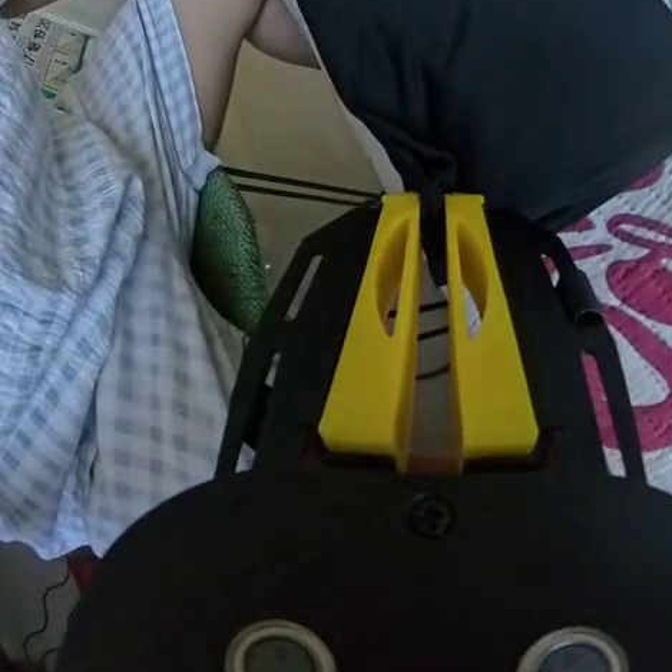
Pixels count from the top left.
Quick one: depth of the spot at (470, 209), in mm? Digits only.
100

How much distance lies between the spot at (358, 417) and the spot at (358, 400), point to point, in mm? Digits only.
3

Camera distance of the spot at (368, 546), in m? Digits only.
0.053

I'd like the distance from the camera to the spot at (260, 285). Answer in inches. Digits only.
13.4

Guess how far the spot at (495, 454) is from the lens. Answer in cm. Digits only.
6.3

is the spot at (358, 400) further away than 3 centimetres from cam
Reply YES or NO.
YES

